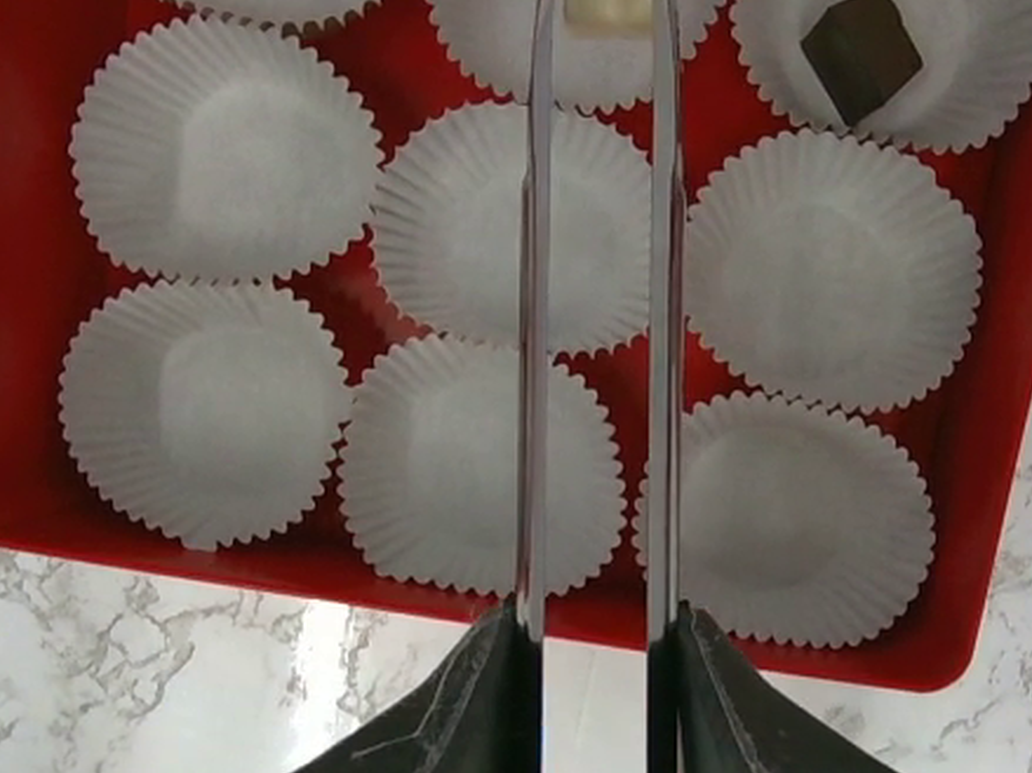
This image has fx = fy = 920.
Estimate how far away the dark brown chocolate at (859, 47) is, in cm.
23.0
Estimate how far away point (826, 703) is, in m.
0.28
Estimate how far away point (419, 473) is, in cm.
26.3
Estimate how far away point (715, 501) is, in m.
0.26
